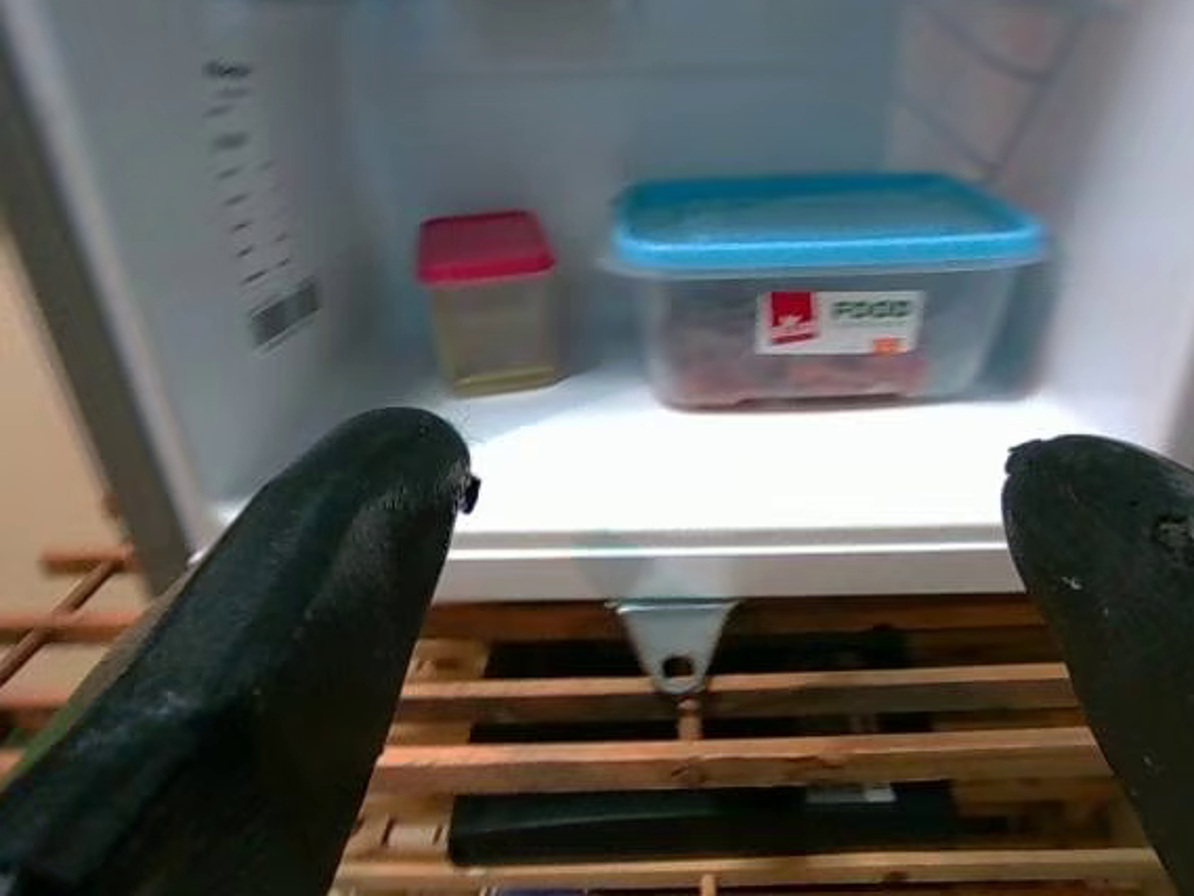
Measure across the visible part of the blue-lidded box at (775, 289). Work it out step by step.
Actual span ≈ 15.9 cm
Opposite edges: (642, 295), (1015, 280)
Span in pixels = sqrt((1015 - 642)^2 + (295 - 280)^2) = 373 px
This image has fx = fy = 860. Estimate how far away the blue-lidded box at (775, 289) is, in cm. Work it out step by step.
Depth = focal length * actual span / span in pixels = 860 * 15.9 / 373 = 36.7 cm
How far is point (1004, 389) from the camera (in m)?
0.394
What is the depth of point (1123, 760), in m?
0.078
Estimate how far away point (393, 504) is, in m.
0.077
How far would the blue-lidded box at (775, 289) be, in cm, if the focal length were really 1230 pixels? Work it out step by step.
Depth = focal length * actual span / span in pixels = 1230 * 15.9 / 373 = 52.4 cm
